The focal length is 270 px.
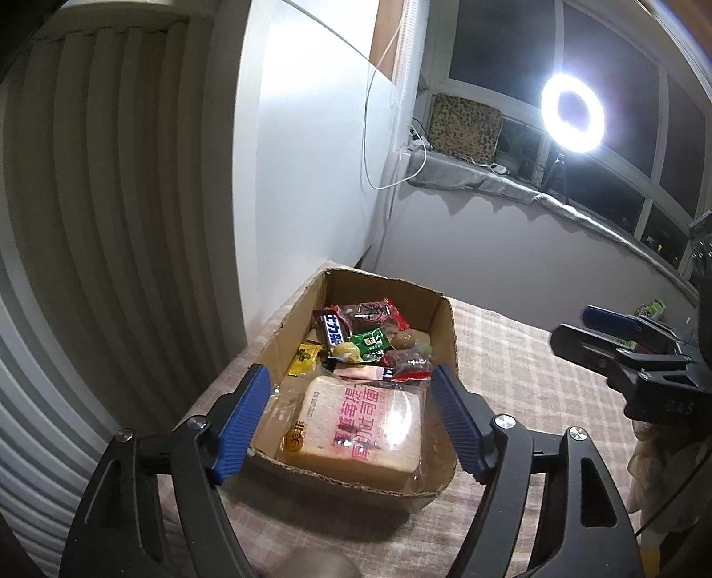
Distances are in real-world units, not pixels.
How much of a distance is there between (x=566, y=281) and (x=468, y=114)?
959 mm

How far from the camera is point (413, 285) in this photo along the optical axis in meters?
0.347

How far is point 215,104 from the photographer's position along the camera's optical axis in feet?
0.539

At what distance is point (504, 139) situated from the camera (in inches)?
42.17

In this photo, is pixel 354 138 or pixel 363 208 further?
pixel 363 208

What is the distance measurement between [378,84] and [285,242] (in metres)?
0.424

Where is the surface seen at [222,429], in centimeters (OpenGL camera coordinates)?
(-3.9, -4.0, -7.0)

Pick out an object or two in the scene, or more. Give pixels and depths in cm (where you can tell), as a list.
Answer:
- pink wrapper [361,371]: 26.1 cm
- green packet [370,343]: 30.1 cm
- cardboard box [445,329]: 30.6 cm
- ring light [572,114]
- pale cloth [645,449]
- ribbed wall [111,222]

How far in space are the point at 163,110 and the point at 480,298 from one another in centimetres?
94.8

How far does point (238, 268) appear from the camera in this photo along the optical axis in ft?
0.821

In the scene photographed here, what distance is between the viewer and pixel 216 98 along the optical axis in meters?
0.161

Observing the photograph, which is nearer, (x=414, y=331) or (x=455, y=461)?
(x=455, y=461)

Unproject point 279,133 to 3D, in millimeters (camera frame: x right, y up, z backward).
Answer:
(-75, 173, -247)

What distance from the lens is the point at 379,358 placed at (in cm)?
29.4

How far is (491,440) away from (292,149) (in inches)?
12.79

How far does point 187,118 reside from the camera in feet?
0.583

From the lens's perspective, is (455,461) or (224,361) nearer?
(455,461)

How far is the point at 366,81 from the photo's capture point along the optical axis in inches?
15.66
